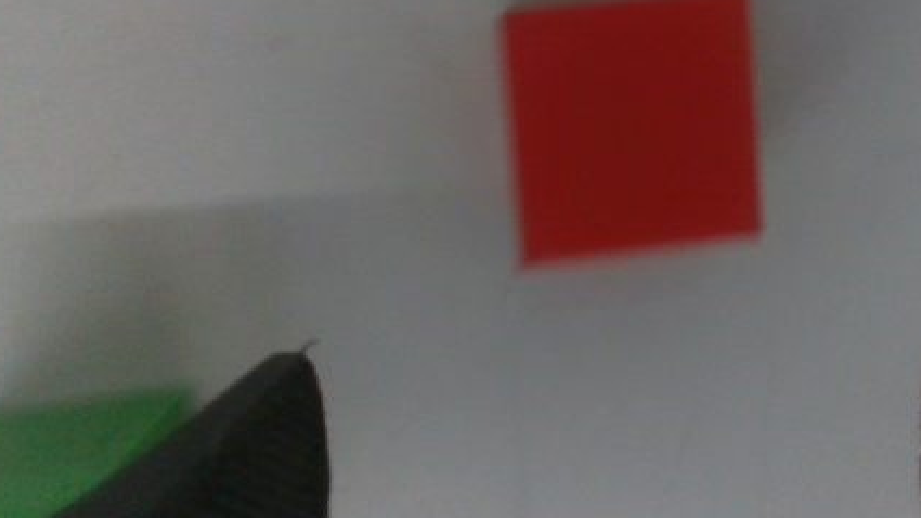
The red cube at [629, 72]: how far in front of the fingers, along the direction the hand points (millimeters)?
98 millimeters.
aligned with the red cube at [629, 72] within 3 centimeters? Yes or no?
Yes.
